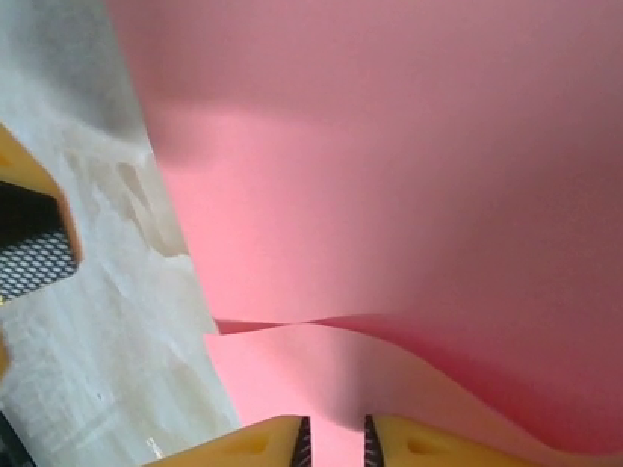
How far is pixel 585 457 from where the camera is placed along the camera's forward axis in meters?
0.066

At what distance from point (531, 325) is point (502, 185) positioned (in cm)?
1.6

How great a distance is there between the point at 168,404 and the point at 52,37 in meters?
0.102

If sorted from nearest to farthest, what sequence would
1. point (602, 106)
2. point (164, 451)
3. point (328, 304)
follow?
1. point (602, 106)
2. point (328, 304)
3. point (164, 451)

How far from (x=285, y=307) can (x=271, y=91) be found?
0.038 m

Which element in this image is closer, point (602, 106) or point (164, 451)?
point (602, 106)

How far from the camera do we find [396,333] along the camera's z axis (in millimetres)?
84

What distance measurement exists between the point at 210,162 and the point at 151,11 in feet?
0.096

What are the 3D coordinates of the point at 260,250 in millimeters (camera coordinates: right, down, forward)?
(-9, 3, 104)

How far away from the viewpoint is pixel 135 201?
141 millimetres

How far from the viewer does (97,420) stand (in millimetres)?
244

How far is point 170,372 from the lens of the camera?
161 millimetres

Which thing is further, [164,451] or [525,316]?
[164,451]

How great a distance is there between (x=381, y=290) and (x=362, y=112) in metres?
0.025

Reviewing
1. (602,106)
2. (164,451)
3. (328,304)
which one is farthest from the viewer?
(164,451)

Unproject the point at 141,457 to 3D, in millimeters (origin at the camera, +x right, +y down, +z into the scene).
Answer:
(-59, 78, 211)

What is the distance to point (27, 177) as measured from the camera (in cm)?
9.3

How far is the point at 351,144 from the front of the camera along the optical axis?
79 millimetres

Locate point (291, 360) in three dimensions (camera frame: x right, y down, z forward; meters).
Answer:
(-0.004, 0.023, 0.109)

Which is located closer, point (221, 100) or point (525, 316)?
point (525, 316)

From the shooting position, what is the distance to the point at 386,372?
89 millimetres

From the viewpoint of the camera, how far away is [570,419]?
6.6 cm
